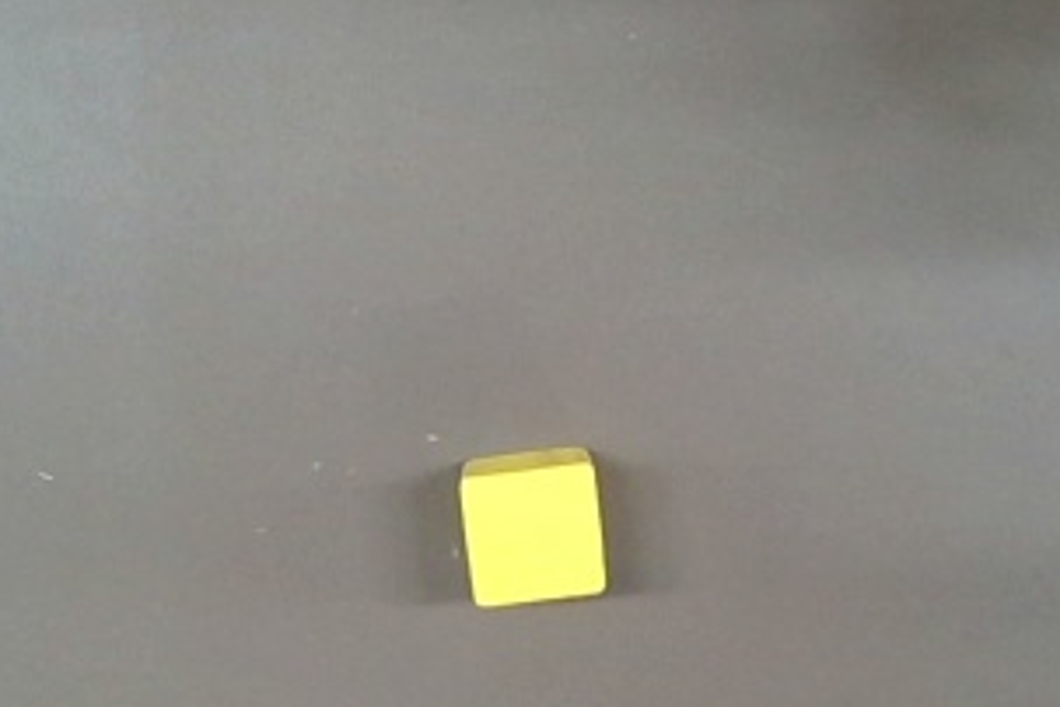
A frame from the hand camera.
In the real world, how wide is the block?
Around 2.0 inches, I'd say.
